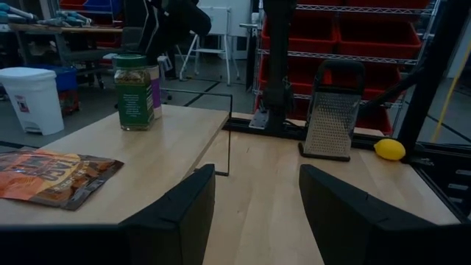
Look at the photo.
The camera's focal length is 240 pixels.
**Question:** narrower than 1.9 centimeters, the green-lidded jar?
**Answer:** Nope

**Question:** The length of the green-lidded jar is what?
**Answer:** Approx. 11.1 centimeters

**Question:** Work out how far the green-lidded jar is from the camera's viewpoint.
**Answer:** Approx. 34.4 centimeters

